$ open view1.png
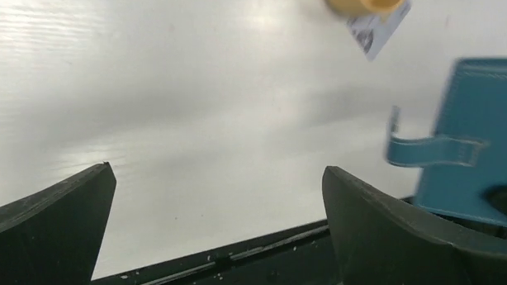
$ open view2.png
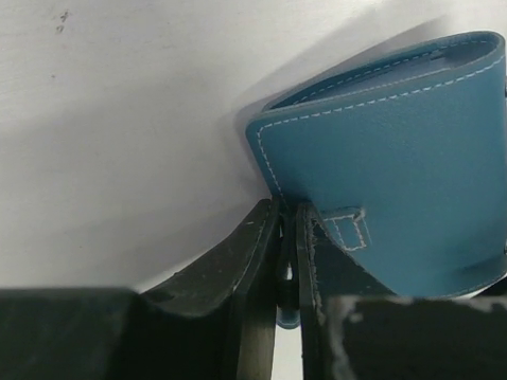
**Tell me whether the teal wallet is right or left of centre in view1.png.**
right

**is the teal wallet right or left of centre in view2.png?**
right

